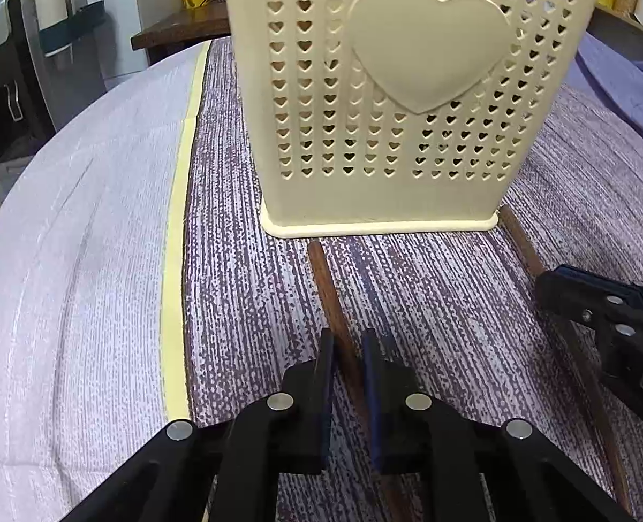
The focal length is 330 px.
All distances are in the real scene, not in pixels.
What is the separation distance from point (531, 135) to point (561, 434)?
13.3 cm

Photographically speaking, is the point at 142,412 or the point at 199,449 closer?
the point at 199,449

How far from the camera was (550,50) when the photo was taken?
0.081 meters

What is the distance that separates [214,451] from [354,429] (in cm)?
5.9

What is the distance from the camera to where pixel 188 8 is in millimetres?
702

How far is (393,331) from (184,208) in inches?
5.20

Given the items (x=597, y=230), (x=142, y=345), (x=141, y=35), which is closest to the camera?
(x=142, y=345)

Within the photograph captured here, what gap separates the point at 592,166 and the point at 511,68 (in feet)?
0.701

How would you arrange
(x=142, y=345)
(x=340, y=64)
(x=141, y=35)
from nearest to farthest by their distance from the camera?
(x=340, y=64) < (x=142, y=345) < (x=141, y=35)

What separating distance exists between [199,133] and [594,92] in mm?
749

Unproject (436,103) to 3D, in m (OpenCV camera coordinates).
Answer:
(0.041, -0.058, 0.106)

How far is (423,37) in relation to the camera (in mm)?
84

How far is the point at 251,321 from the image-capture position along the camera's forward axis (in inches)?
5.38

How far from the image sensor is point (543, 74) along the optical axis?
93 mm

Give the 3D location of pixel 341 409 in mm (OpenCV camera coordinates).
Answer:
(7, 56, 115)

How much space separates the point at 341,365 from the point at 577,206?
0.201m

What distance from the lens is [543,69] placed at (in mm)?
89

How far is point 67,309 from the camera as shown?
0.447 feet

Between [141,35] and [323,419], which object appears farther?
[141,35]

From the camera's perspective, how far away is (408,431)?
7.0cm

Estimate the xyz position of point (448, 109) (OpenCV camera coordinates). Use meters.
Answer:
(0.048, -0.058, 0.109)

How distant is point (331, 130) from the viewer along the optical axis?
11.9 cm

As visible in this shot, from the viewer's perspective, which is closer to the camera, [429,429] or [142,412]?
[429,429]
